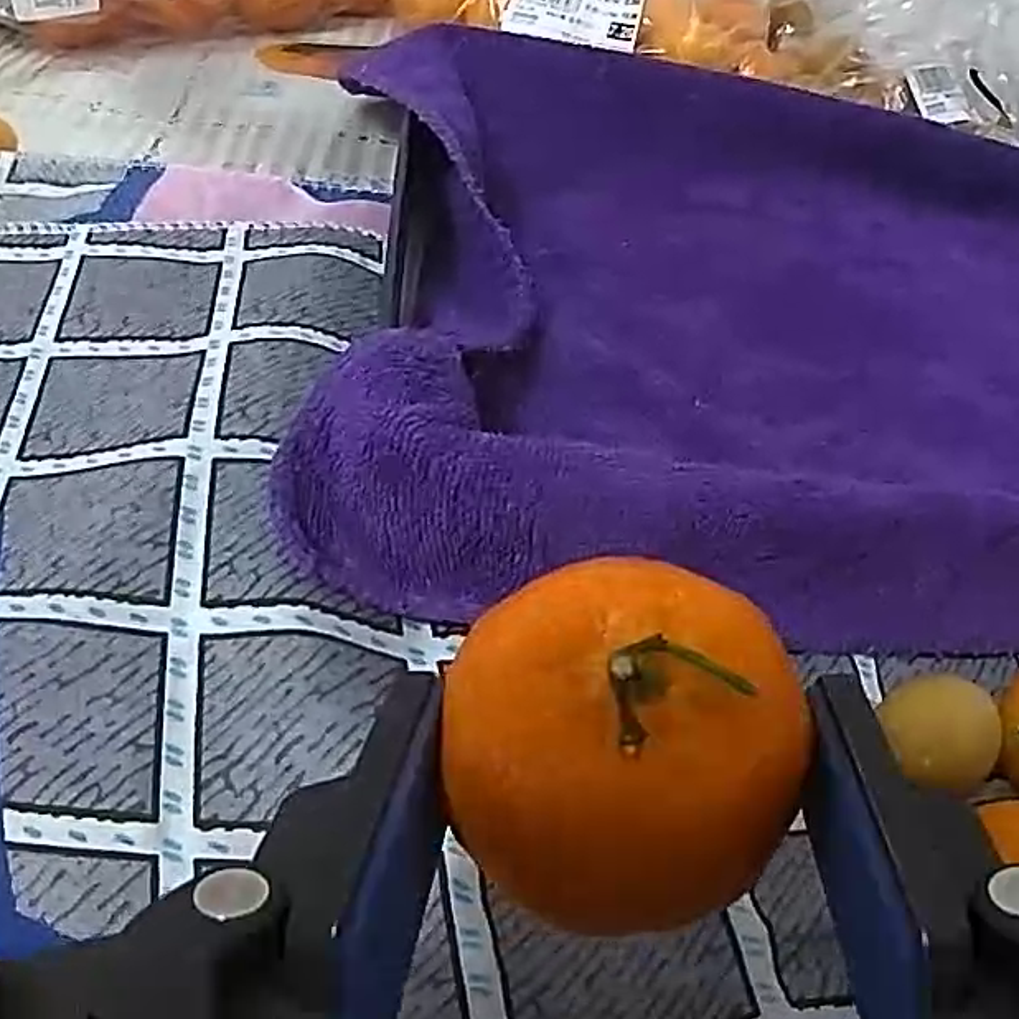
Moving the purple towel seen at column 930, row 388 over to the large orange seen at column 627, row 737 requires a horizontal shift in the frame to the left.
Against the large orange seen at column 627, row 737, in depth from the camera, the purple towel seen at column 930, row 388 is farther.
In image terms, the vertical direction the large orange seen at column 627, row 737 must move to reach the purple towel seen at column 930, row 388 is up.
